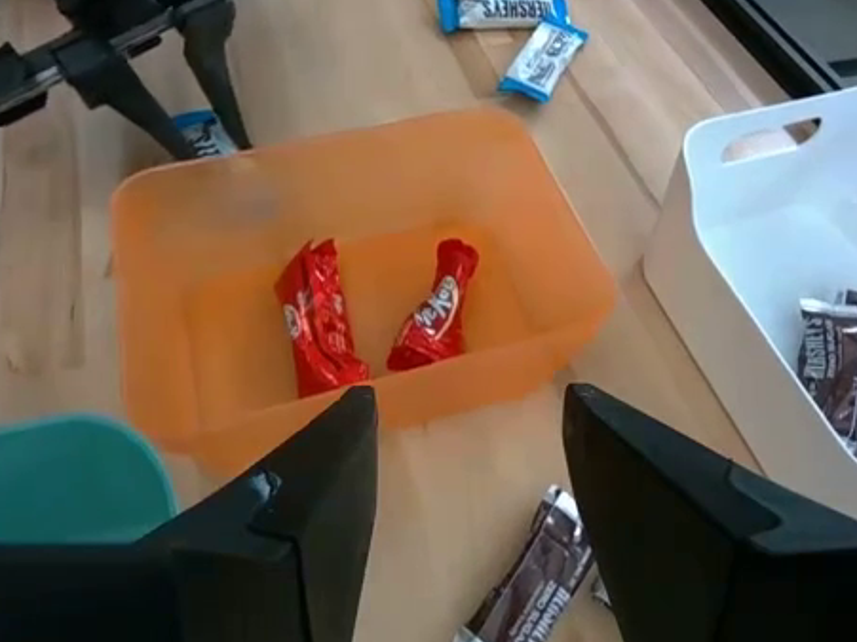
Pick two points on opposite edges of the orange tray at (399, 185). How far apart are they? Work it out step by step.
True span ≈ 18.5 cm
Edges: (120, 336), (589, 243)
Span in pixels = √((589 − 120)² + (336 − 243)²) = 478 px
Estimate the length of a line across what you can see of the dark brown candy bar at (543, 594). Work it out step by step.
True span ≈ 2.4 cm
Edges: (509, 572), (563, 607)
Span in pixels = √((563 − 509)² + (607 − 572)²) = 64 px
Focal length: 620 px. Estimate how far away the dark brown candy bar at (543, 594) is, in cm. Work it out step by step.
Depth = focal length × true span / span in pixels = 620 × 2.4 / 64 = 23.2 cm
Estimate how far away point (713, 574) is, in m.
0.064
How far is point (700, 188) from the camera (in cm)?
30.7
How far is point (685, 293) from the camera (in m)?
0.288
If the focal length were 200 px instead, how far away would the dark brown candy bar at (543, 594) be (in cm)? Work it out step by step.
Depth = focal length × true span / span in pixels = 200 × 2.4 / 64 = 7.5 cm
